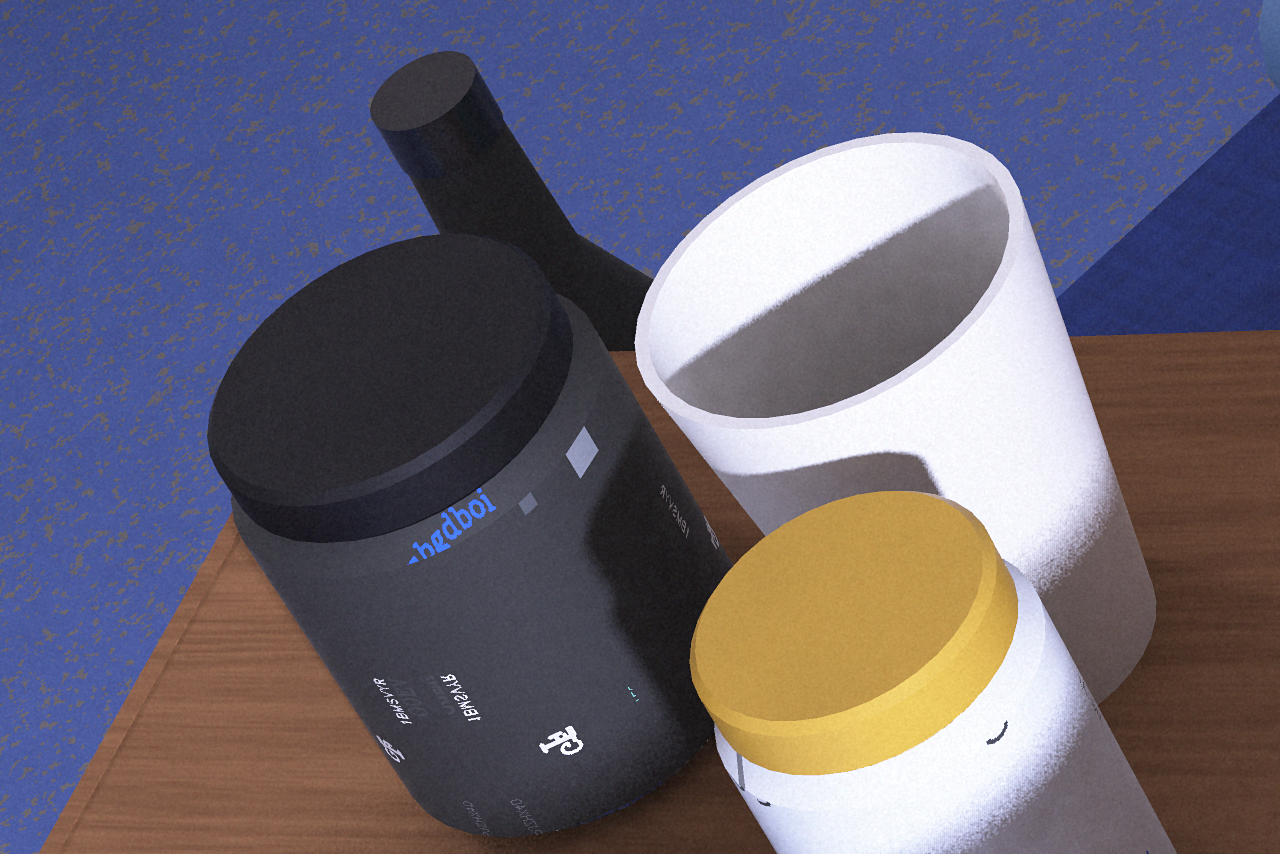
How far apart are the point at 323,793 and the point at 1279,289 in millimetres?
552

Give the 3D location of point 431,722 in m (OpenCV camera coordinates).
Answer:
(-0.044, 0.062, 1.146)

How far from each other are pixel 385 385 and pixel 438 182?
0.279 meters

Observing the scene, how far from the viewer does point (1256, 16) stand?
3.091 meters

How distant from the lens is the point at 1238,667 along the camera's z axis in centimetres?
111.9

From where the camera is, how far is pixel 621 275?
143.8 cm

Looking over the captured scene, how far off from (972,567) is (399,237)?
7.528ft

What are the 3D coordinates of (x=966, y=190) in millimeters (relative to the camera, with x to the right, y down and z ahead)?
(66, -48, 1106)

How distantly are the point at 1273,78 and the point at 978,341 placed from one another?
56.0 cm

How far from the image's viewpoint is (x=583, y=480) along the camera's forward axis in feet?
3.681

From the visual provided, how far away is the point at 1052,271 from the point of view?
9.853 ft

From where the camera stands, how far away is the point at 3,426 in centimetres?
332.6

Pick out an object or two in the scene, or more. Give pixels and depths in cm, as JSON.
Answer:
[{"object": "jar", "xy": [474, 532], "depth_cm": 111.1}]

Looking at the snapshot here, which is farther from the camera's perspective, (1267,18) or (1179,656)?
(1267,18)

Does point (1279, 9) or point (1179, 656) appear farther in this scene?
point (1279, 9)

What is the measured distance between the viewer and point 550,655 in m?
1.133

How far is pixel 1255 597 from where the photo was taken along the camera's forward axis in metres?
1.132

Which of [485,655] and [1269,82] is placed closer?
[485,655]
